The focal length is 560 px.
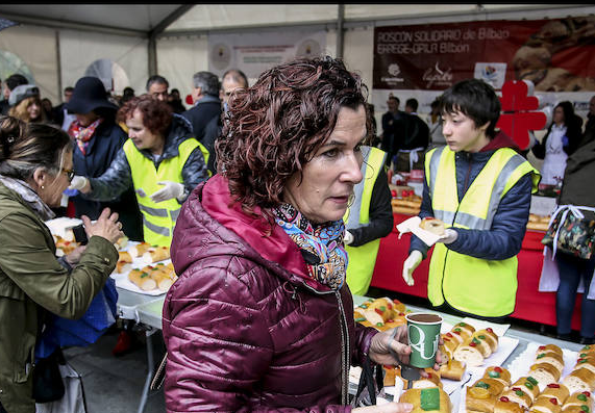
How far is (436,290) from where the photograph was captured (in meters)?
3.34

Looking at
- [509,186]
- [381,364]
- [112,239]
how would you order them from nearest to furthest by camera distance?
[381,364]
[112,239]
[509,186]

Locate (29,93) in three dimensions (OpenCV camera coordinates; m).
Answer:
(-2.58, -1.10, 5.34)

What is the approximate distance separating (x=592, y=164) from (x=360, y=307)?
8.69ft

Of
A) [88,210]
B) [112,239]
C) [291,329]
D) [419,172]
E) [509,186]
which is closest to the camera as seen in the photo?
[291,329]

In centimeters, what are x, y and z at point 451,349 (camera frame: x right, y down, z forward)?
(67, 63, 250)

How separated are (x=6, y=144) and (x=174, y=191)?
184 cm

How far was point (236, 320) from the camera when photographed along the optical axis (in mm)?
1167

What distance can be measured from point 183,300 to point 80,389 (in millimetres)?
1499

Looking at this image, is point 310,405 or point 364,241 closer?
point 310,405

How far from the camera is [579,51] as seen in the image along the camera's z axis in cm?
879

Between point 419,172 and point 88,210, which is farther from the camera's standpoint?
point 419,172

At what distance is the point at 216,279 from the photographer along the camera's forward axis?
3.84 ft

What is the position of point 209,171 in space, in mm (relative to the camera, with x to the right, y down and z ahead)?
(-702, -283, 4514)

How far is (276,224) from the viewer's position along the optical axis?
4.30ft

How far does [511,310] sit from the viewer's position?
3189 mm

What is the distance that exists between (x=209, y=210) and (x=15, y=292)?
1.13 metres

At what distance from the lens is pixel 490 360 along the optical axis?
8.32ft

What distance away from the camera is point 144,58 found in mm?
12906

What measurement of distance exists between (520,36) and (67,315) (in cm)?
881

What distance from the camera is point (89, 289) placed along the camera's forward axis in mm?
2145

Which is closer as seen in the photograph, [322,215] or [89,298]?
[322,215]

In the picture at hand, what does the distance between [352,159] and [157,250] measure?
2863 millimetres
